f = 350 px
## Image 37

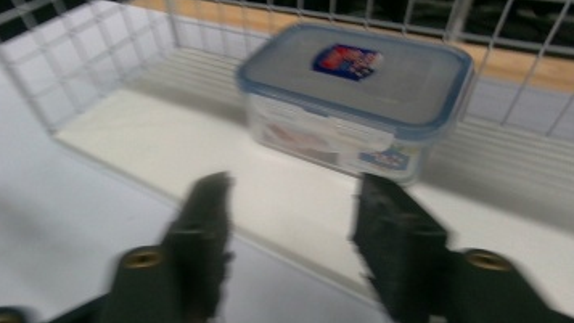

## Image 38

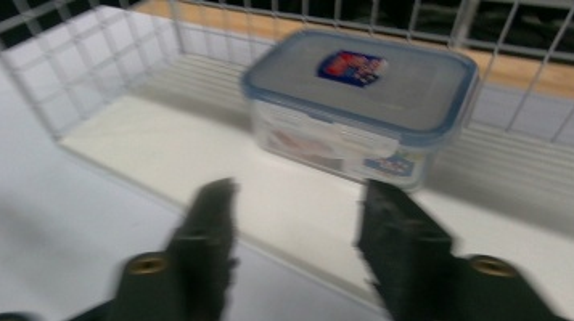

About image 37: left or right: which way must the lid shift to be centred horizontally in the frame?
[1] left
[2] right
[1] left
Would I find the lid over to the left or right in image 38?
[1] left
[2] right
[2] right
